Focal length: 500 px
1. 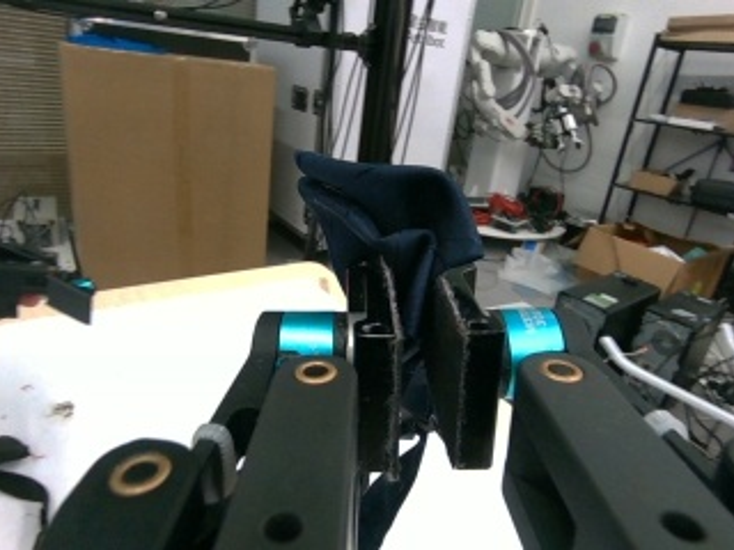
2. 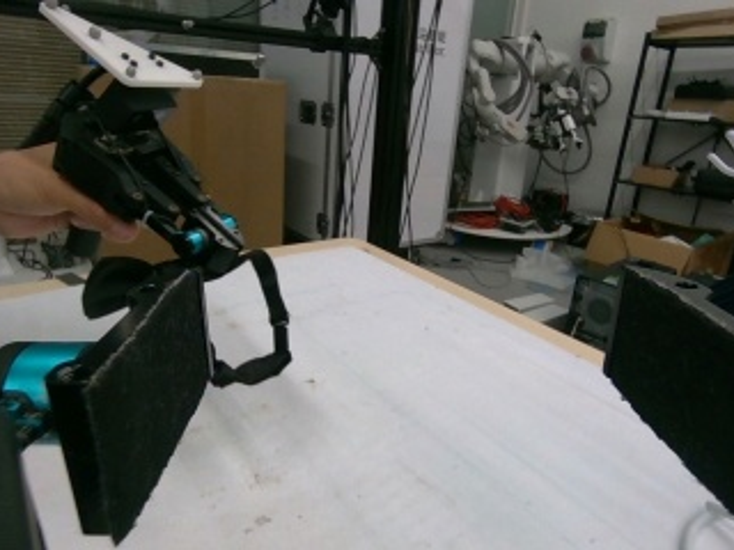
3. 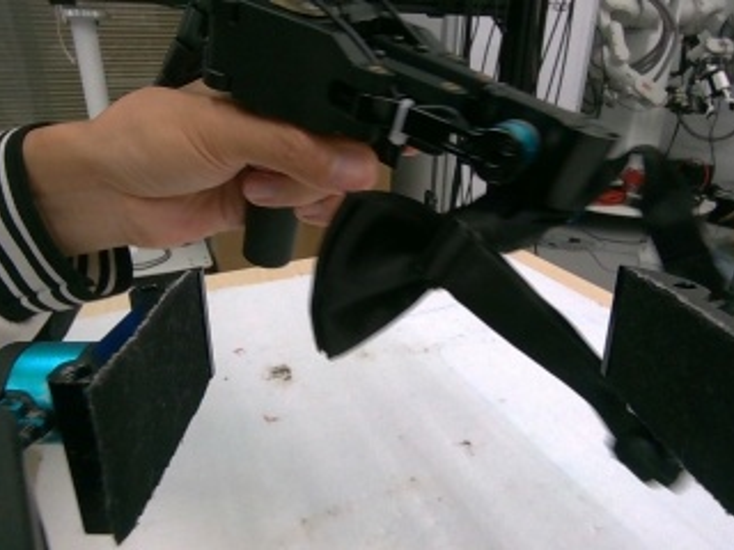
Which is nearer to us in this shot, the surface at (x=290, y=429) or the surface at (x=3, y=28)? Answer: The closer one is the surface at (x=290, y=429).
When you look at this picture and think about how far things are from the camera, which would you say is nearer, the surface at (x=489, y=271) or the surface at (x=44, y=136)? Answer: The surface at (x=489, y=271) is nearer the lens.
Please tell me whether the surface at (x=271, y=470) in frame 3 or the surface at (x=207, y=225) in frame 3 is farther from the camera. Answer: The surface at (x=271, y=470) in frame 3 sits farther back.
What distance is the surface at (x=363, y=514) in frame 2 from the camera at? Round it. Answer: The camera is 1 ft from the surface at (x=363, y=514) in frame 2.
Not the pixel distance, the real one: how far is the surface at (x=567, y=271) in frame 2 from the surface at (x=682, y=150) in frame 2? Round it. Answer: They're about 4 ft apart.
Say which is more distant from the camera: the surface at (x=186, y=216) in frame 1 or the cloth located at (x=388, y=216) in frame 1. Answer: The surface at (x=186, y=216) in frame 1, I'd say.
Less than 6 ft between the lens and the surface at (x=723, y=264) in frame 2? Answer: no
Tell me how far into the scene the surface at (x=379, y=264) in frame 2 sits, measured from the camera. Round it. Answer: Around 2 ft.
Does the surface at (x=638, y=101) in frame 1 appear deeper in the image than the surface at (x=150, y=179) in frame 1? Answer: yes
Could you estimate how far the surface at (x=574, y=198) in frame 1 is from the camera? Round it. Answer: That's 11 ft.
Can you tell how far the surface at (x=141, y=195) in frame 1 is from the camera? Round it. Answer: It's about 6 ft away.
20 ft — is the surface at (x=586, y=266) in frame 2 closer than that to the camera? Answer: yes
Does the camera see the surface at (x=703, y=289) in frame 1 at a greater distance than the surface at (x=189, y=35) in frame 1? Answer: yes
